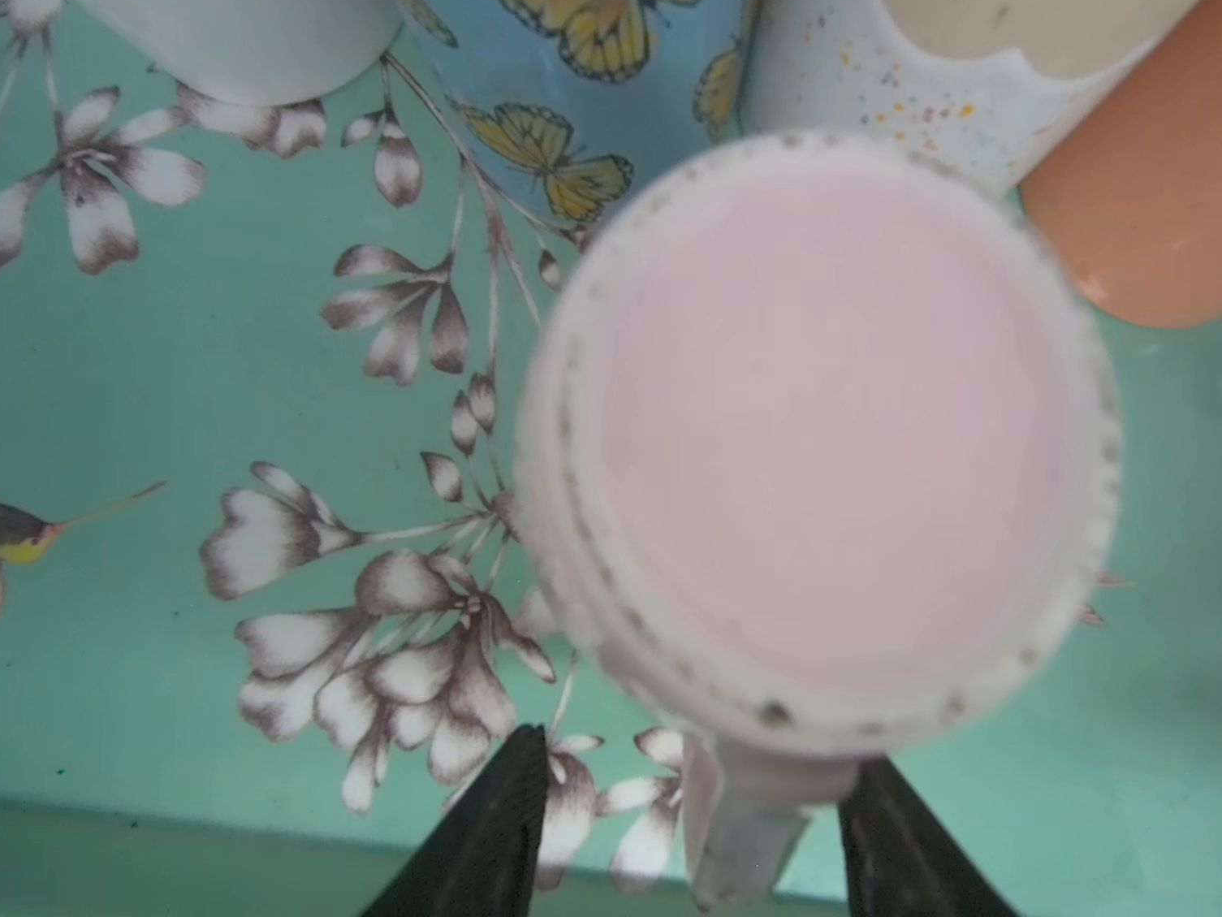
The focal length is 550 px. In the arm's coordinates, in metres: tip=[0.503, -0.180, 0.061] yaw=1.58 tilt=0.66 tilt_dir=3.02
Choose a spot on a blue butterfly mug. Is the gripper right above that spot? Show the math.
Blue butterfly mug: pixel (585, 45)
Where the gripper would land: (691, 744)
Gap right in the image ≈ -0.020 m
Gap up in the image ≈ 0.113 m
Image right, in the arm's axes = (cos(yaw), sin(yaw)) = (cos(1.58), sin(1.58)) = (-0.009, 1.000)
Image up, in the arm's axes = (-sin(yaw), cos(yaw)) = (-1.000, -0.009)
Move = gap right × image right + gap up × image up = -0.020 × (-0.009, 1.000) + 0.113 × (-1.000, -0.009) = (-0.113, -0.021) m
Goal = tip + move = (0.503, -0.180) + (-0.113, -0.021) = (0.390, -0.201) m
Distance to move = √((-0.113)² + (-0.021)²) = 0.115 m
Lined up (within 0.02 m)? 0.115 ≥ 0.02, so no
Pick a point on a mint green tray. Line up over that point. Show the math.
Mint green tray: pixel (1219, 769)
Where the gripper would land: (691, 744)
Gap right in the image ≈ 0.152 m
Gap up in the image ≈ -0.025 m
Image right, in the arm's axes = (cos(yaw), sin(yaw)) = (cos(1.58), sin(1.58)) = (-0.009, 1.000)
Image up, in the arm's axes = (-sin(yaw), cos(yaw)) = (-1.000, -0.009)
Move = gap right × image right + gap up × image up = 0.152 × (-0.009, 1.000) + (-0.025) × (-1.000, -0.009) = (0.024, 0.152) m
Goal = tip + move = (0.503, -0.180) + (0.024, 0.152) = (0.527, -0.028) m
Distance to move = √(0.024² + 0.152²) = 0.154 m
Lined up before the move (within 0.02 m)? 0.154 ≥ 0.02, so no
